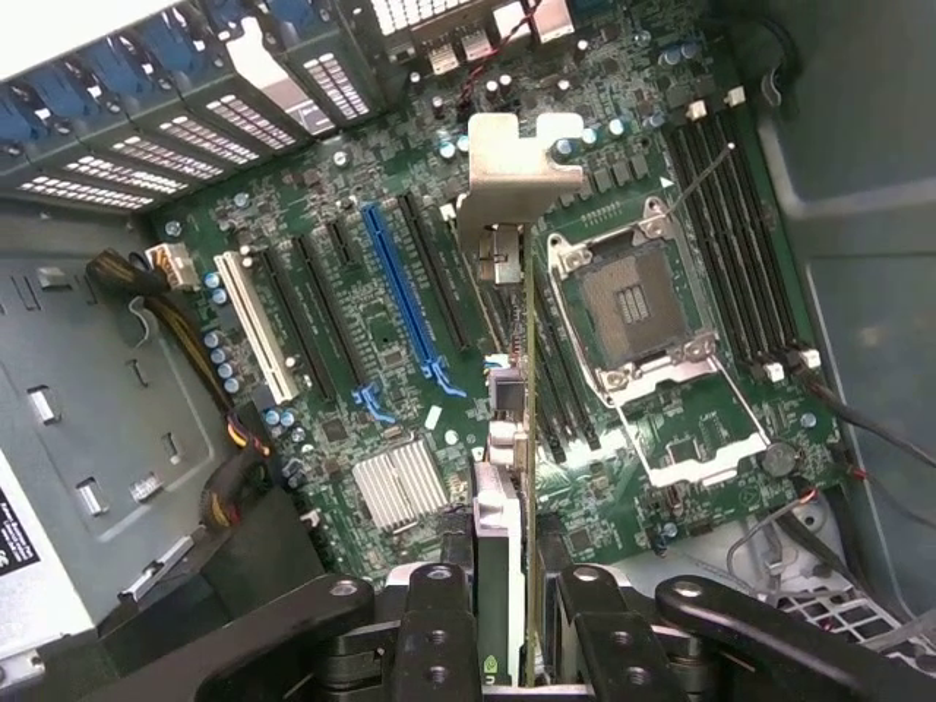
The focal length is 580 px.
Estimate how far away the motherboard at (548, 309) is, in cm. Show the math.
Real size ≈ 30.5 cm
Opposite edges: (265, 420), (779, 220)
Size in pixels = √((779 − 265)² + (420 − 220)²) = 552 px
Depth = focal length × real size ÷ size in pixels = 580 × 30.5 ÷ 552 = 32.0 cm
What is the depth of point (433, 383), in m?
0.327
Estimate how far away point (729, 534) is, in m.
0.343
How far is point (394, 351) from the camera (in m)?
0.323
